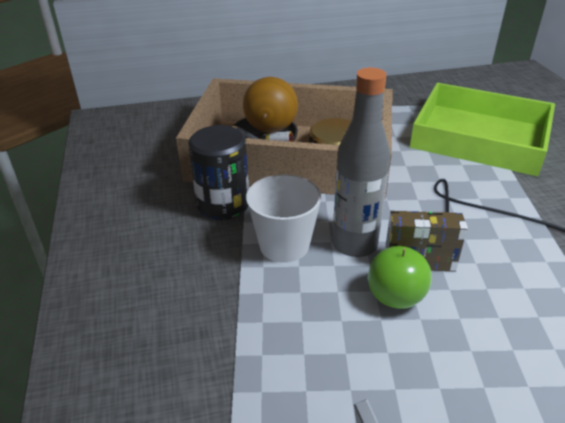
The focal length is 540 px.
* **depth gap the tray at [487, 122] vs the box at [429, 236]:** 312 millimeters
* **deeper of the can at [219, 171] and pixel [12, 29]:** pixel [12, 29]
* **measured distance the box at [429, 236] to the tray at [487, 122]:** 406 millimeters
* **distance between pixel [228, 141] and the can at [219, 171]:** 40 millimeters
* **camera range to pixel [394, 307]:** 594 millimeters
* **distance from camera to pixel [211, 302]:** 623 millimeters
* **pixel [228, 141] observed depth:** 688 millimeters
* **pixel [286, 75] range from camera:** 1238 millimeters
